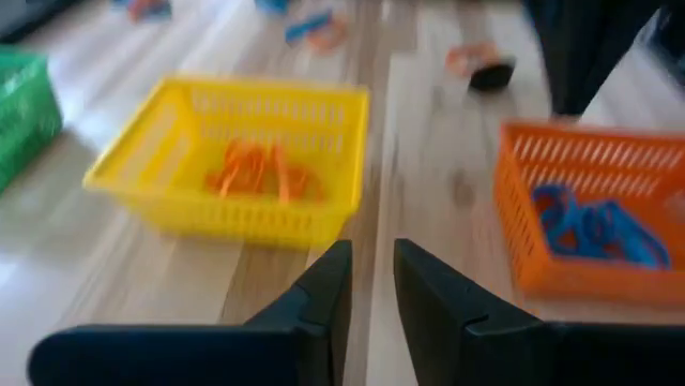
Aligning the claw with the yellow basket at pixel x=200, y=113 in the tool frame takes 12.3cm to the left and 2.4cm up.
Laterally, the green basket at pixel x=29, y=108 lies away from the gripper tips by 24.8cm to the left.
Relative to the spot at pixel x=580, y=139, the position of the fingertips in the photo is lower.
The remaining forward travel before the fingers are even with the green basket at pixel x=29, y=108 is 16.7cm.
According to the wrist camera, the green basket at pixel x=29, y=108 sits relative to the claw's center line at 2.9cm up.
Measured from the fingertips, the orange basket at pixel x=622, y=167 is 24.1cm away.
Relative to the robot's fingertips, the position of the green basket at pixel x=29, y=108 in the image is higher.
